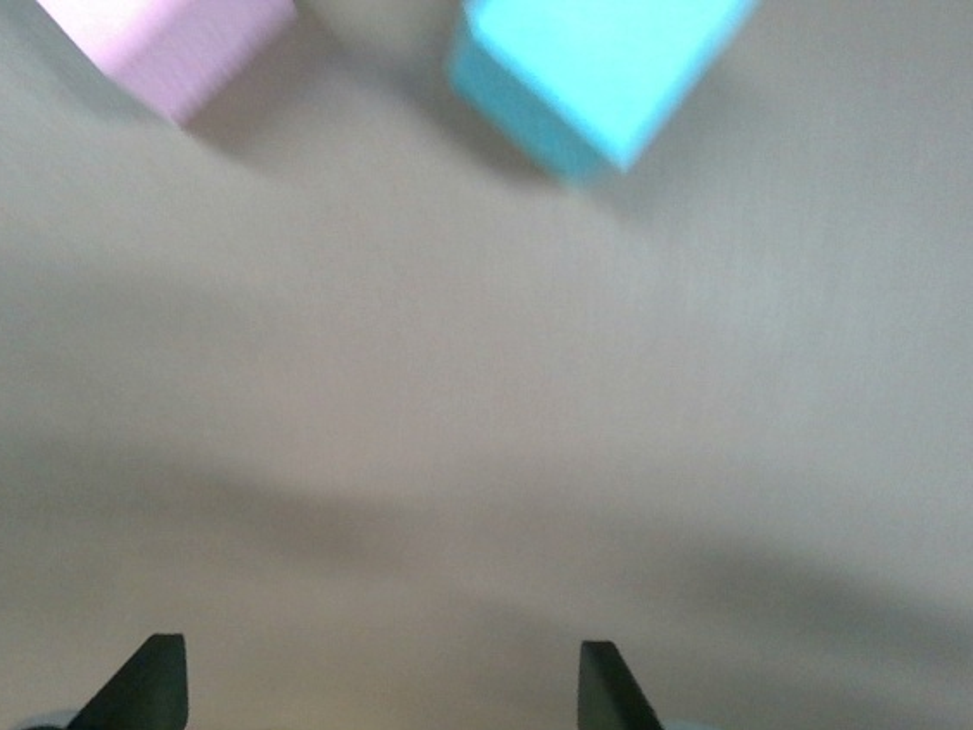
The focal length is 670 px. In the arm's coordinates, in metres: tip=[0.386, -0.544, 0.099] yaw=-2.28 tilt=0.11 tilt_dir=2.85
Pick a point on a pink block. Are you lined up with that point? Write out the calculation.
Pink block: pixel (173, 52)
Where the gripper would land: (388, 526)
Offset right in the picture: about -0.060 m
Offset up in the picture: about 0.165 m
Picture right, in the arm's axes = (cos(yaw), sin(yaw)) = (cos(-2.28), sin(-2.28)) = (-0.651, -0.759)
Picture up, in the arm's axes = (-sin(yaw), cos(yaw)) = (0.759, -0.651)
Move = offset right * picture right + offset up * picture up = -0.060 * (-0.651, -0.759) + 0.165 * (0.759, -0.651) = (0.164, -0.062) m
Goal = tip + move = (0.386, -0.544) + (0.164, -0.062) = (0.550, -0.606) m
Length of the move = sqrt(0.164^2 + (-0.062)^2) = 0.175 m
Lined up (within 0.02 m)? 0.175 >= 0.02, so no
